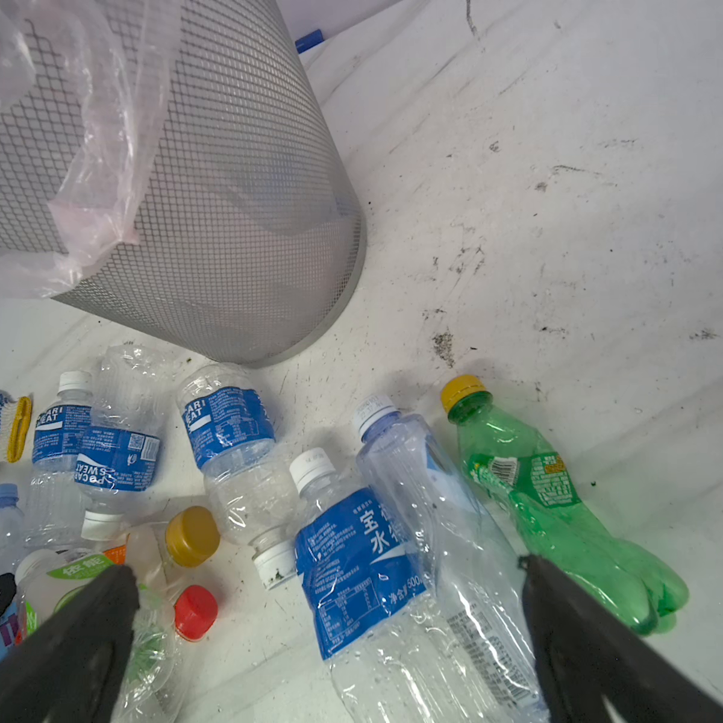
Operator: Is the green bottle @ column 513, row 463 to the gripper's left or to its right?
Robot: right
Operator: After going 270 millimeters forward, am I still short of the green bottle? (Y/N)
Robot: N.
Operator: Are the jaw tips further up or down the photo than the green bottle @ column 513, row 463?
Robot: Down.
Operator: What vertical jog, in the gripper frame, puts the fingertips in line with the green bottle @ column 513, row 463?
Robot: Down by 72 millimeters.
